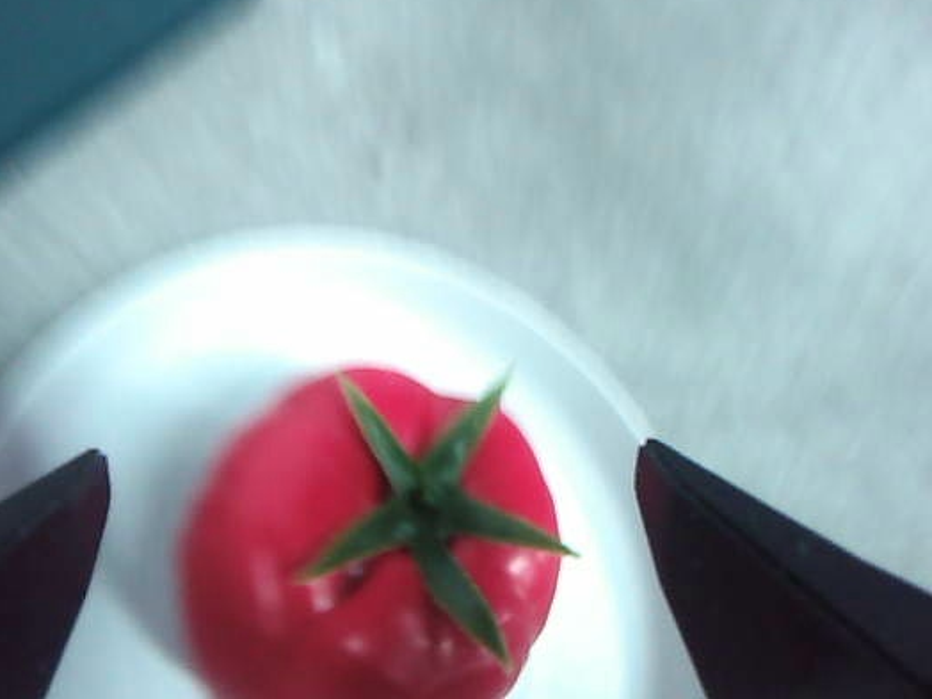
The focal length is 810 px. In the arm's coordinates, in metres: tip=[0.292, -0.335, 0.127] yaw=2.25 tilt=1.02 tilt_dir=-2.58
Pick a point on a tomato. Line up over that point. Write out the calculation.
Tomato: at (310, 605)
Spot straight below the gripper: (350, 537)
Offset right in the picture: about -0.006 m
Offset up in the picture: about -0.011 m
Picture right, in the arm's axes = (cos(yaw), sin(yaw)) = (cos(2.25), sin(2.25)) = (-0.628, 0.778)
Picture up, in the arm's axes = (-sin(yaw), cos(yaw)) = (-0.778, -0.628)
Move = offset right * picture right + offset up * picture up = -0.006 * (-0.628, 0.778) + (-0.011) * (-0.778, -0.628) = (0.012, 0.002) m
New position = tip + move = (0.292, -0.335) + (0.012, 0.002) = (0.304, -0.333) m
Length of the move = sqrt(0.012^2 + 0.002^2) = 0.012 m
Lined up already (within 0.02 m)? 0.012 < 0.02, so yes
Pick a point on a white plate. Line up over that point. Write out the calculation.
White plate: at (146, 374)
Spot straight below the gripper: (350, 537)
Offset right in the picture: about -0.047 m
Offset up in the picture: about 0.058 m
Picture right, in the arm's axes = (cos(yaw), sin(yaw)) = (cos(2.25), sin(2.25)) = (-0.628, 0.778)
Picture up, in the arm's axes = (-sin(yaw), cos(yaw)) = (-0.778, -0.628)
Move = offset right * picture right + offset up * picture up = -0.047 * (-0.628, 0.778) + 0.058 * (-0.778, -0.628) = (-0.016, -0.073) m
New position = tip + move = (0.292, -0.335) + (-0.016, -0.073) = (0.276, -0.408) m
Length of the move = sqrt((-0.016)^2 + (-0.073)^2) = 0.075 m
Lined up already (within 0.02 m)? 0.075 >= 0.02, so no
